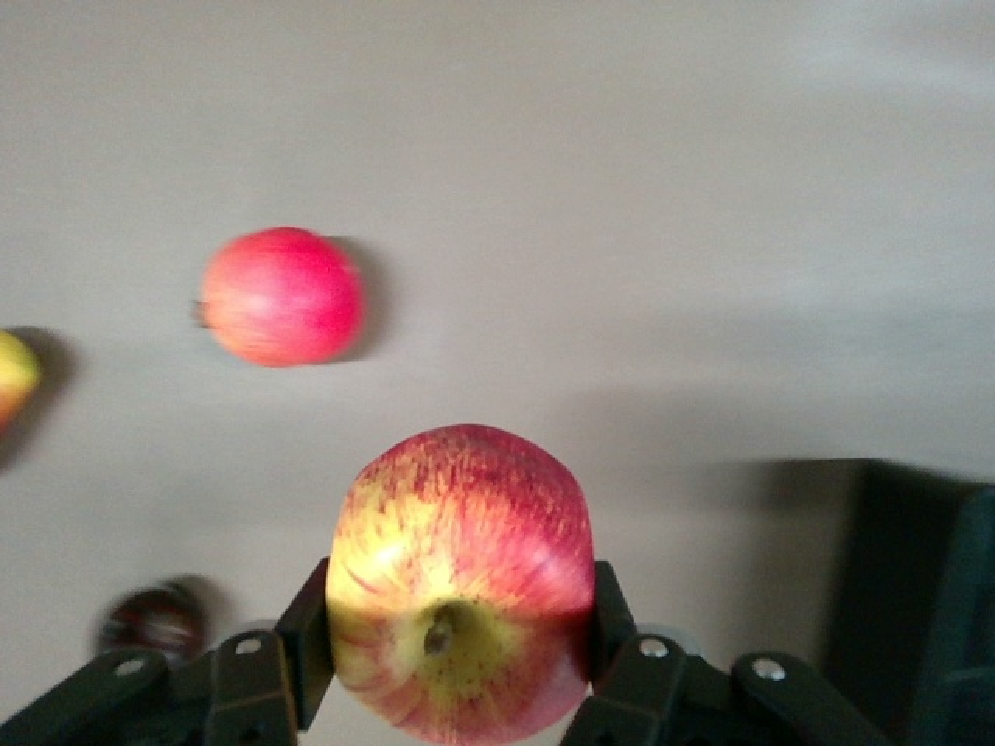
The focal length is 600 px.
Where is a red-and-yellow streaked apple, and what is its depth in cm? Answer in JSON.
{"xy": [460, 589], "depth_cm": 12.5}
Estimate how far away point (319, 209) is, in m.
0.350
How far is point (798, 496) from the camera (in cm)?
34.9
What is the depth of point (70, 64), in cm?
35.1
